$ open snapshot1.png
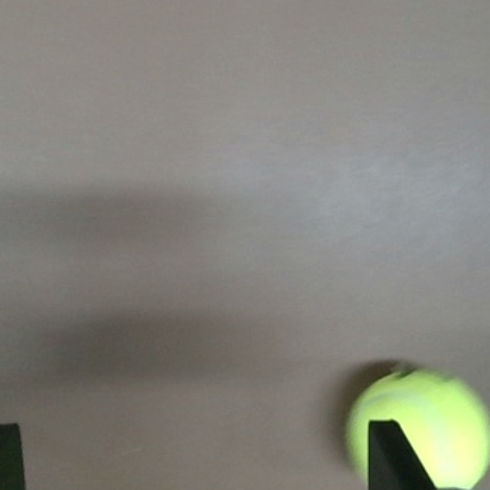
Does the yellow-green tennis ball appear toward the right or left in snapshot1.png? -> Right.
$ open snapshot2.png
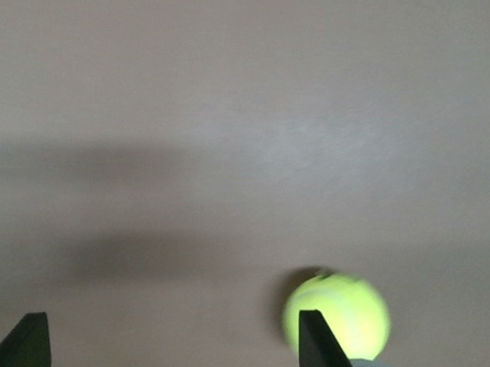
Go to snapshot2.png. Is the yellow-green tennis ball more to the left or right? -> Right.
